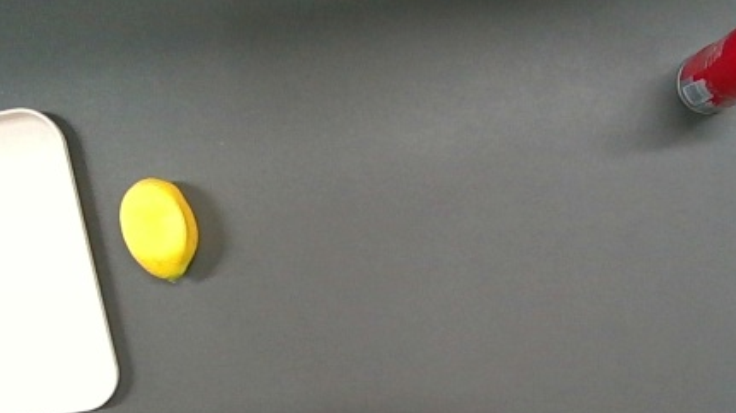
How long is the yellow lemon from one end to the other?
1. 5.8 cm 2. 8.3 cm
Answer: 2. 8.3 cm
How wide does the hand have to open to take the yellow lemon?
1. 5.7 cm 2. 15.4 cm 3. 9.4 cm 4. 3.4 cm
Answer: 1. 5.7 cm
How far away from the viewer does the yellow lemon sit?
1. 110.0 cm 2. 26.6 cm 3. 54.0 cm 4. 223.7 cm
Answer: 3. 54.0 cm
